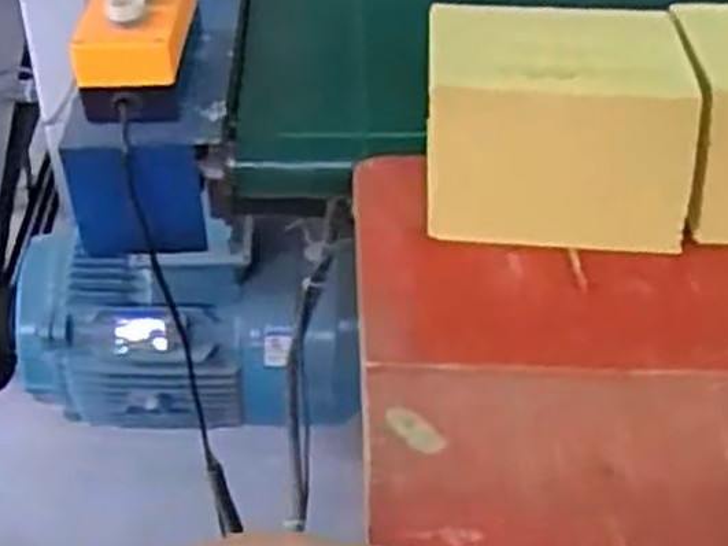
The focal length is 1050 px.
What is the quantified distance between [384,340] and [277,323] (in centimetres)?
69.8

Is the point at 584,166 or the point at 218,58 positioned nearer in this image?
the point at 584,166

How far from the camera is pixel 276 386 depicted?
1.359m

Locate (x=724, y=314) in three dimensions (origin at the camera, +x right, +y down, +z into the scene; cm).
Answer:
(21.7, 2.5, 65.3)

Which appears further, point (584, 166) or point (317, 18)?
point (317, 18)

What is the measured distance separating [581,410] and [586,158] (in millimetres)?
166

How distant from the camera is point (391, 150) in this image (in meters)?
0.810

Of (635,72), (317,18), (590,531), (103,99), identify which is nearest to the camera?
(590,531)

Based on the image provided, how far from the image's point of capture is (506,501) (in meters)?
0.548

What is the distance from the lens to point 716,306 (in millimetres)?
661

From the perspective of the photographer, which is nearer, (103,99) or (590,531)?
(590,531)

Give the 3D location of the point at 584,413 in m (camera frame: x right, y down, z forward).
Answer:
(0.123, 0.079, 0.597)

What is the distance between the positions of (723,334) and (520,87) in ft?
0.626

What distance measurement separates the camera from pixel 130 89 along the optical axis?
0.749 metres

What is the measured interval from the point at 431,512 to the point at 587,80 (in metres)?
0.287

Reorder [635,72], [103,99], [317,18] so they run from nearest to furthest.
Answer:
[635,72] → [103,99] → [317,18]

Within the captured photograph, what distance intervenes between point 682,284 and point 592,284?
0.057 m

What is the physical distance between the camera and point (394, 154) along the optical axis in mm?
805

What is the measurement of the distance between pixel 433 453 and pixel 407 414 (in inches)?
1.06

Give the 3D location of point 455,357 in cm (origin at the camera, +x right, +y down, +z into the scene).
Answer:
(5.3, 5.0, 62.4)

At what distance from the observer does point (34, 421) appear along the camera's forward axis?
5.354 feet

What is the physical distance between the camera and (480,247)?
708 millimetres

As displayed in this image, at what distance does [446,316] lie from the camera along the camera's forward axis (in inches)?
25.33
